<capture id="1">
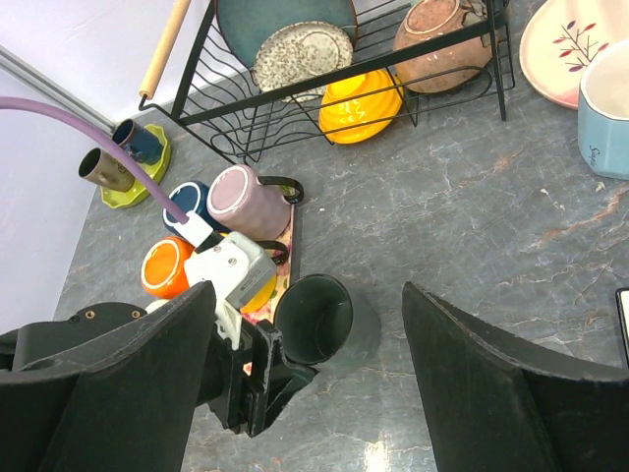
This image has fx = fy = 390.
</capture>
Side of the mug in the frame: right.
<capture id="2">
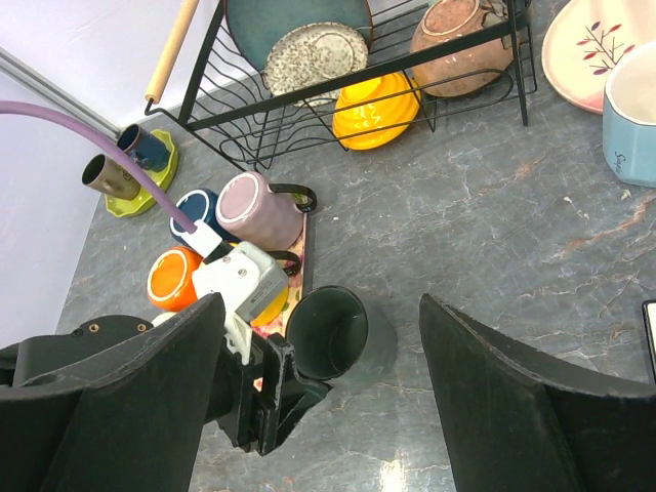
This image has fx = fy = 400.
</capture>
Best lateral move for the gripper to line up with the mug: right.
